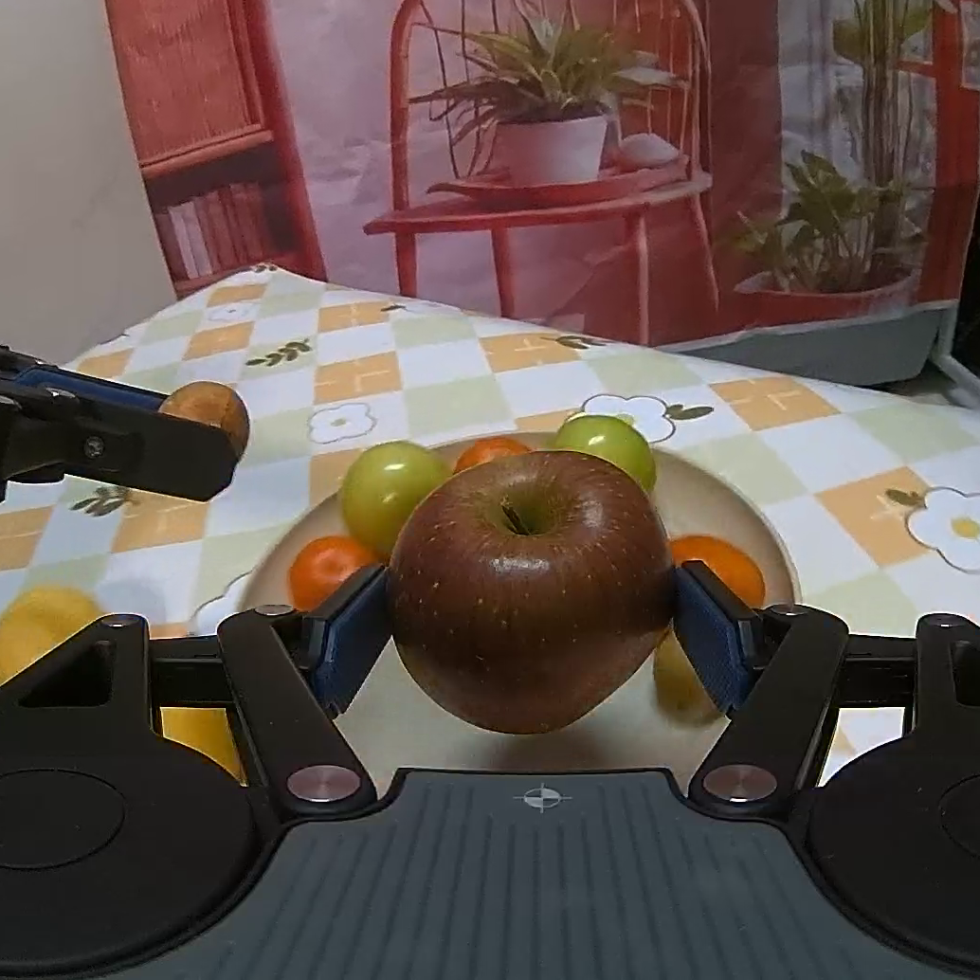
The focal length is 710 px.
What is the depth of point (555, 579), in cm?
12.1
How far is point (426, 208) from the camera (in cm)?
86.9
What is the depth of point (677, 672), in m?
0.204
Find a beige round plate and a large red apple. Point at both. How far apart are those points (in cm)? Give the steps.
Beige round plate: at (394, 725), depth ~ 21.5 cm
Large red apple: at (531, 588), depth ~ 12.0 cm
Offset in the image plane ~ 8.7 cm
Depth offset = 21.5 - 12.0 = 9.5 cm
Total distance = sqrt(offset in the image plane**2 + depth offset**2) = sqrt(8.7**2 + 9.5**2) = 12.9 cm
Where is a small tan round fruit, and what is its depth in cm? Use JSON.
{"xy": [215, 404], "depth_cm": 17.6}
